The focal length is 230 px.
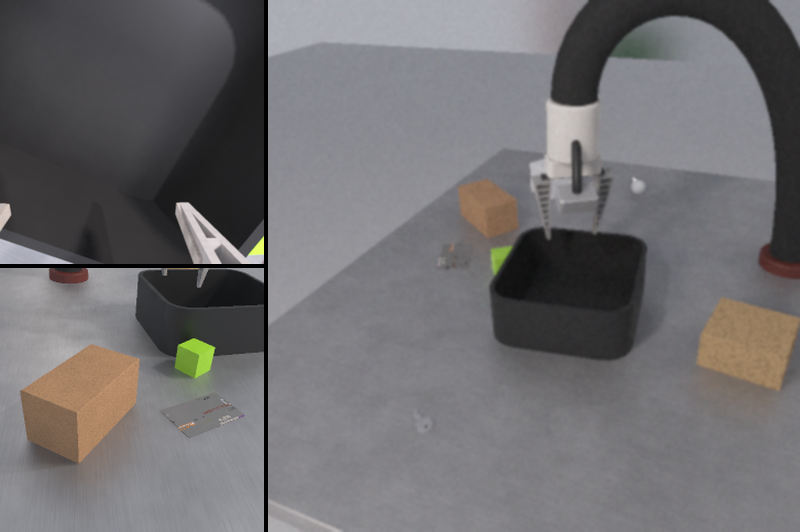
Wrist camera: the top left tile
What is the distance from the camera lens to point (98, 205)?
0.520ft

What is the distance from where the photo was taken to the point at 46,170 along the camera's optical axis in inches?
6.53

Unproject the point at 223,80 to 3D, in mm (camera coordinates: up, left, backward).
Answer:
(35, -63, -166)

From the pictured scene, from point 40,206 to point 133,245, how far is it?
60mm

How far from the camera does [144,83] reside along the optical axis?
0.162 meters

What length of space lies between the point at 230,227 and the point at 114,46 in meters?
0.128

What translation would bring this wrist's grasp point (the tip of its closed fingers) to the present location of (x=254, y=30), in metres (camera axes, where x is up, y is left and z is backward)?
(0.096, -0.094, -0.065)

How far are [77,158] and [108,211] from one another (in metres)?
0.047

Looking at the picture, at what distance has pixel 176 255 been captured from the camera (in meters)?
0.142

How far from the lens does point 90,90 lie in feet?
0.529

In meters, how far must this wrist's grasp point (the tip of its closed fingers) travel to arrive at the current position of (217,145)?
0.115

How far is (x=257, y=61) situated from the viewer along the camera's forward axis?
16.3cm

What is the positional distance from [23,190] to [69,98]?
6.8cm

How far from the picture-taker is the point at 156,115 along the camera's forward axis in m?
0.170

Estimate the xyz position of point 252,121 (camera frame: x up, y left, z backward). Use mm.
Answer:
(7, -75, -152)

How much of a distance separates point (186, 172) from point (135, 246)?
7.2cm

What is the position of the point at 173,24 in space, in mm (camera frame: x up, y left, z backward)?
(69, -27, -151)

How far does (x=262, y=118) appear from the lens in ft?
0.477

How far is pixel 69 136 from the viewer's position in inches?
6.73

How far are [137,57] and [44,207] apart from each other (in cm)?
11.0
